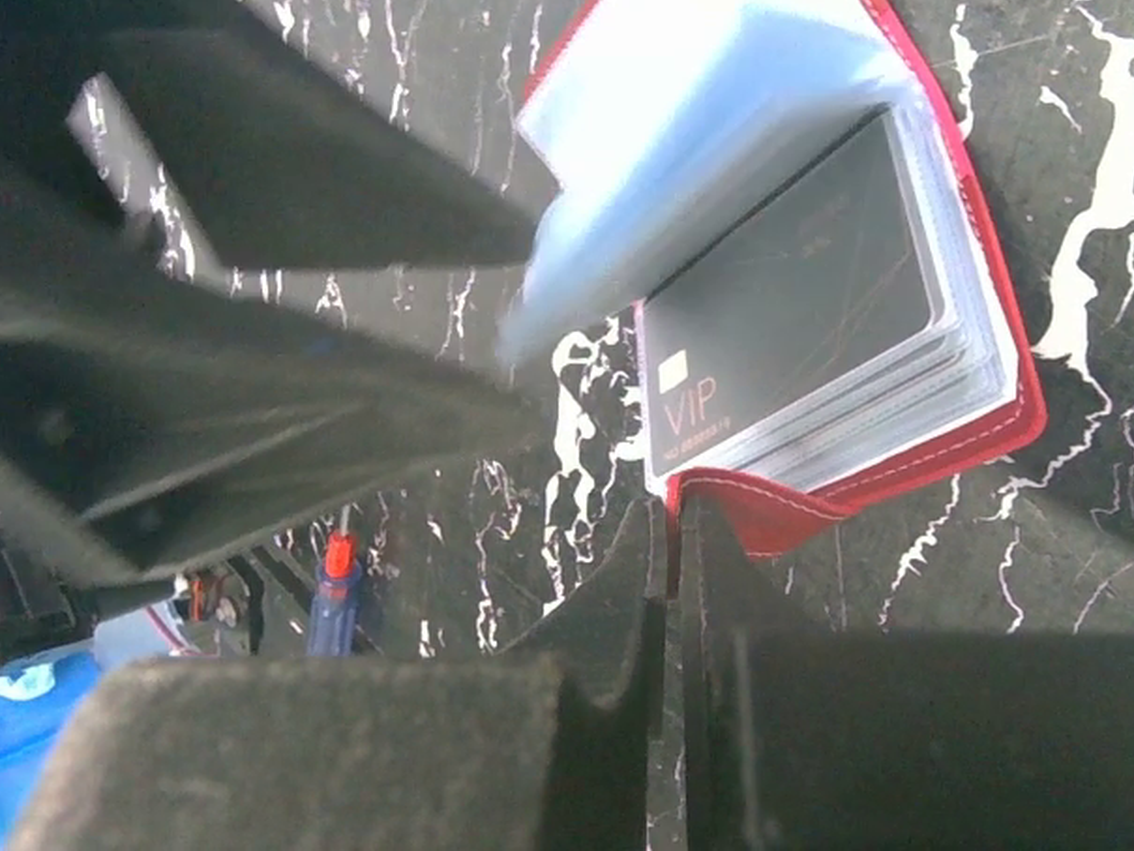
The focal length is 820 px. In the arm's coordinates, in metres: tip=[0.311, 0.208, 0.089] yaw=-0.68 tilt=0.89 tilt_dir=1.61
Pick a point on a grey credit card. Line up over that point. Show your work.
Grey credit card: pixel (797, 298)
Where the gripper would land: (750, 462)
Gap right in the picture ≈ 0.005 m
Gap up in the picture ≈ 0.034 m
Picture right, in the arm's axes = (cos(yaw), sin(yaw)) = (cos(-0.68), sin(-0.68)) = (0.778, -0.629)
Picture up, in the arm's axes = (-sin(yaw), cos(yaw)) = (0.629, 0.778)
Move = gap right * picture right + gap up * picture up = 0.005 * (0.778, -0.629) + 0.034 * (0.629, 0.778) = (0.025, 0.023) m
Goal = tip + move = (0.311, 0.208) + (0.025, 0.023) = (0.336, 0.231) m
Distance to move = sqrt(0.025^2 + 0.023^2) = 0.034 m
Lined up before the move (within 0.02 m)? 0.034 >= 0.02, so no
